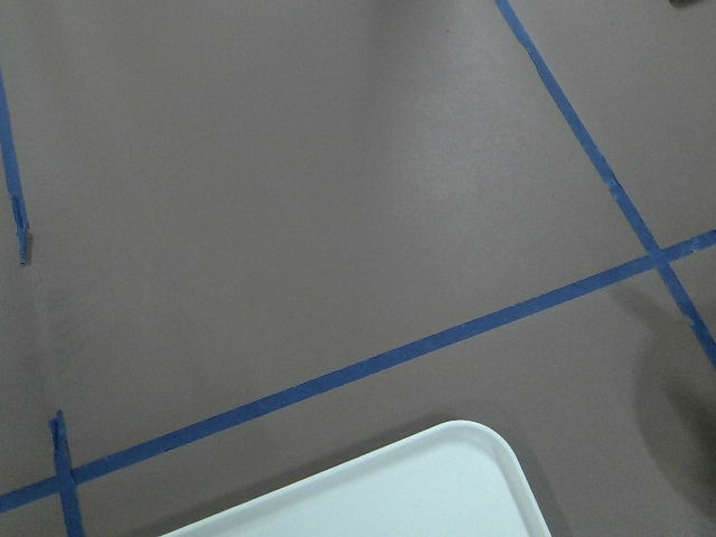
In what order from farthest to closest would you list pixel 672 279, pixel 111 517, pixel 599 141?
pixel 599 141, pixel 672 279, pixel 111 517

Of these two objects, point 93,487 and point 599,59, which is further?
point 599,59

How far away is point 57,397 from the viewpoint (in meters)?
0.327

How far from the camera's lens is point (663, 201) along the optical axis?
0.364 meters

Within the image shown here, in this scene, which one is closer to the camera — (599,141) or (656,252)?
(656,252)

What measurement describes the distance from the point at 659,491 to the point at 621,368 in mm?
73

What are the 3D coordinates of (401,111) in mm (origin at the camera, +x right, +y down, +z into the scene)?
(32, -120, 391)

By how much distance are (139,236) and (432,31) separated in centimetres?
27.4

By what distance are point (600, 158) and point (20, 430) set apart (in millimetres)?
428

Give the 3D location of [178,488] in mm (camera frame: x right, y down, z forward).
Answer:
(-107, 129, 309)

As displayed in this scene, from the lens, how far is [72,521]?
30.4 centimetres

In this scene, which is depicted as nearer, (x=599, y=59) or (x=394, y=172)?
(x=394, y=172)

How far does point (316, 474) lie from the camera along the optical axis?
0.301m

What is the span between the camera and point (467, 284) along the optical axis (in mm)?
347

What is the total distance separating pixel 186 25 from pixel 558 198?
321 mm

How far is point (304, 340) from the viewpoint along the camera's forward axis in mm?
337

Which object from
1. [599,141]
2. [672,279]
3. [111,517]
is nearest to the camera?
[111,517]

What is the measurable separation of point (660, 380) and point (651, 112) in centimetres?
20.0

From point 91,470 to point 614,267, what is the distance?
35.7cm

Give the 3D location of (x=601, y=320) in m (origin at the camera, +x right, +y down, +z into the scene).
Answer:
(0.158, 0.032, 0.338)

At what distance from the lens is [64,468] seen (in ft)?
1.028

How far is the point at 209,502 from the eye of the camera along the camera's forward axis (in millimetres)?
306

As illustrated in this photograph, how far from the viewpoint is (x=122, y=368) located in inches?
13.08
